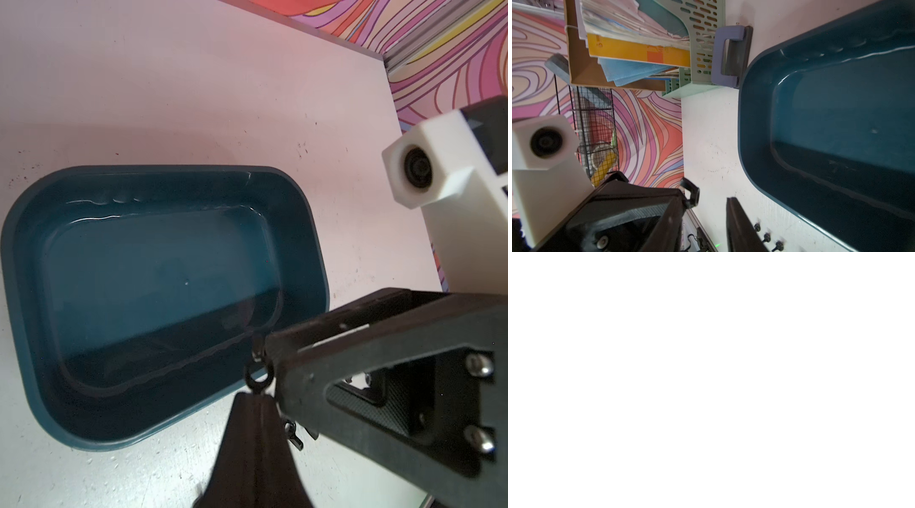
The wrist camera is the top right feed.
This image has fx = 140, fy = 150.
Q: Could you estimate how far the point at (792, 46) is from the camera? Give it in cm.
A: 14.4
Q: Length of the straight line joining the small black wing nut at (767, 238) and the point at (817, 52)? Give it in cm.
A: 28.9
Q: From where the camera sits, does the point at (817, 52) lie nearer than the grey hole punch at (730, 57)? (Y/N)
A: Y
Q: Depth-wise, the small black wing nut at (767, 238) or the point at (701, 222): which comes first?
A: small black wing nut at (767, 238)
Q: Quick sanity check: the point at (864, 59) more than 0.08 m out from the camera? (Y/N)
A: Y
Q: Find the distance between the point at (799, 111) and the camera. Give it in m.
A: 0.199
